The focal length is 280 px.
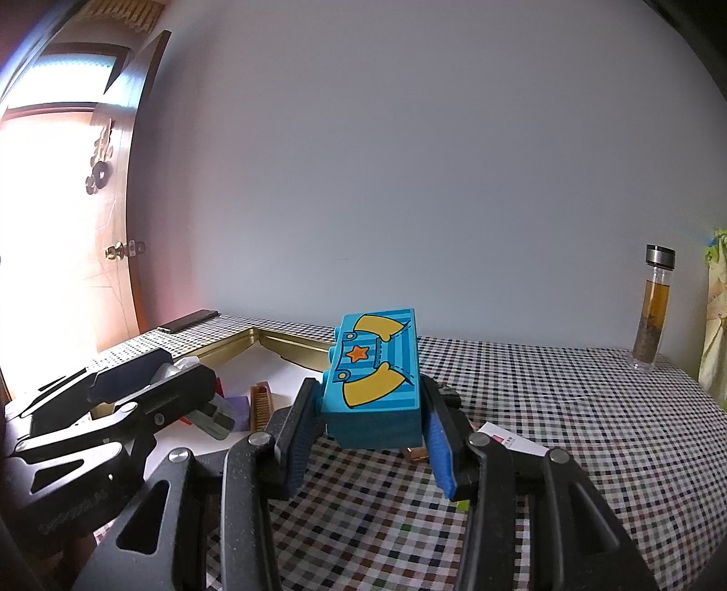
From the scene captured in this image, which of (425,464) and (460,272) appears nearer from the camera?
(425,464)

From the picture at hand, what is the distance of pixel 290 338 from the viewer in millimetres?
371

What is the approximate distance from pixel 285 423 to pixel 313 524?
126 millimetres

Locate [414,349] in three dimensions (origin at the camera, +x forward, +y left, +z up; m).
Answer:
(0.116, -0.020, -0.016)

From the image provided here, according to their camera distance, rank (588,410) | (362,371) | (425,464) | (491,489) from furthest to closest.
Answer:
1. (588,410)
2. (425,464)
3. (362,371)
4. (491,489)

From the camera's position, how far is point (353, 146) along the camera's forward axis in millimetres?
461

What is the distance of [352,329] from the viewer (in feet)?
0.44

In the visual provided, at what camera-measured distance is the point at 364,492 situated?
18.0 centimetres

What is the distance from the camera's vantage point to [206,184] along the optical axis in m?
0.60

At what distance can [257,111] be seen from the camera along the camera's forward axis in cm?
50.3

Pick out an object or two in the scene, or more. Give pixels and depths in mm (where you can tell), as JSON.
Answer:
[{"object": "white card", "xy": [509, 443]}, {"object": "blue toy brick", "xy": [374, 391], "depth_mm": 102}]

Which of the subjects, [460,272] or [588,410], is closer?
[588,410]

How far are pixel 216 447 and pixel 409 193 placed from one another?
46.4cm

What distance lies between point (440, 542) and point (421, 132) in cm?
54.7

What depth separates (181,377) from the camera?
0.10m

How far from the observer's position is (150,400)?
0.263 feet

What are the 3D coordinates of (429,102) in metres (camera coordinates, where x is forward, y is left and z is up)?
(0.390, -0.112, 0.377)

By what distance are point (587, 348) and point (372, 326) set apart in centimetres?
49.8
